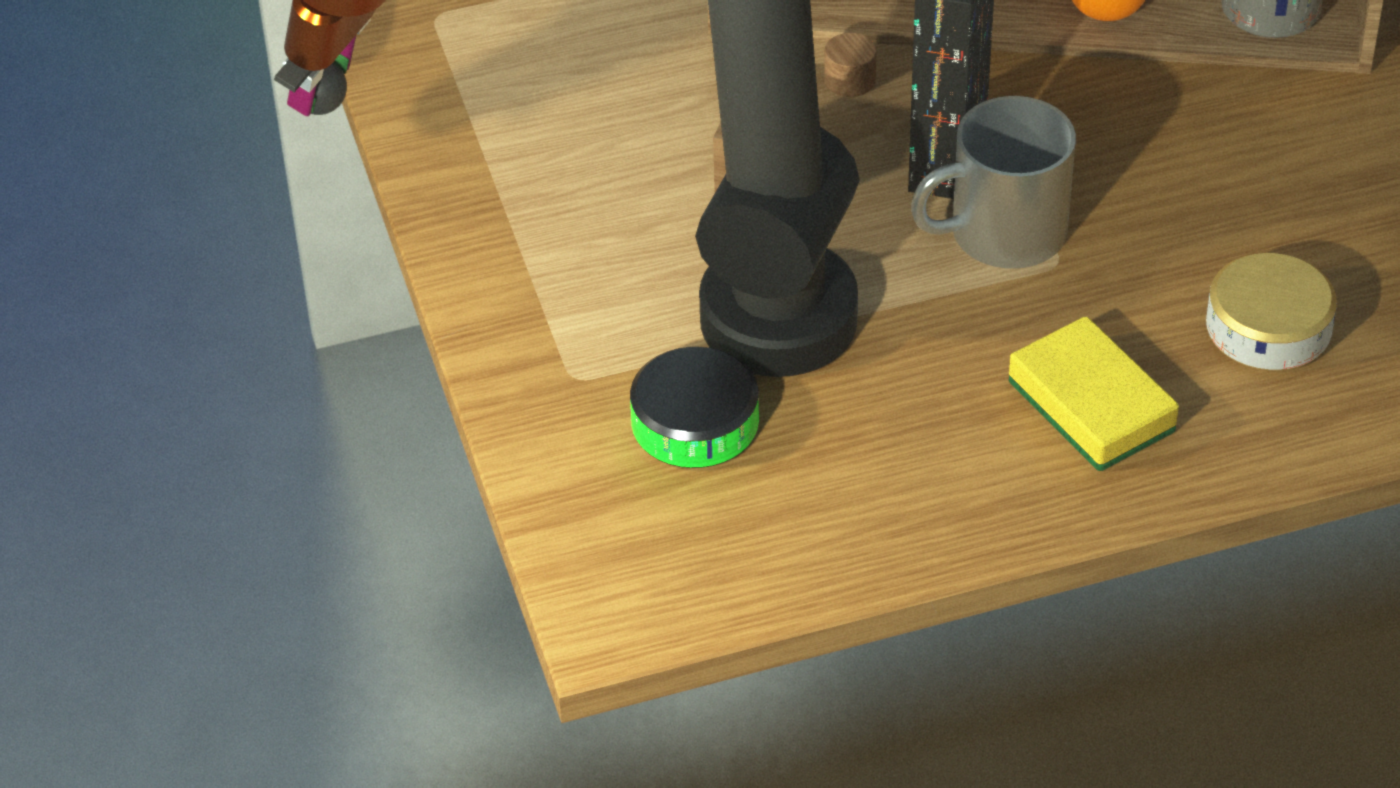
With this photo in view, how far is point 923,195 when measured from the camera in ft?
7.23

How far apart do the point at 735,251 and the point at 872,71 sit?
306 millimetres

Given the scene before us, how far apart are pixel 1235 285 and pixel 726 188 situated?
0.36 m

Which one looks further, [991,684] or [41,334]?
[41,334]

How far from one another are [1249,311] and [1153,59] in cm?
29.8

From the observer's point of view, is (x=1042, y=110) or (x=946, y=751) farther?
(x=946, y=751)

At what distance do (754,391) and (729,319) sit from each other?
0.07m

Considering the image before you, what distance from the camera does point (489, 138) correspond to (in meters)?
2.35

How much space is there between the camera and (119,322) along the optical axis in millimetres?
3108

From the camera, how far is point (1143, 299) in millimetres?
2220

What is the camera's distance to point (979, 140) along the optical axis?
225.0 cm

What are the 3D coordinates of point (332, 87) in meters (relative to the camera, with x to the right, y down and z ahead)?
(-0.252, -0.210, 2.205)

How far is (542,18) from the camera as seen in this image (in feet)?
7.99

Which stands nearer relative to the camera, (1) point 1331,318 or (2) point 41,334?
(1) point 1331,318

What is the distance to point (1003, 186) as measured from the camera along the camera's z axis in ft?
7.17

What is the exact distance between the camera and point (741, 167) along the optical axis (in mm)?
2073

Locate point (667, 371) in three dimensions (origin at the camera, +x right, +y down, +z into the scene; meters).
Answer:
(-0.022, -0.015, 2.135)
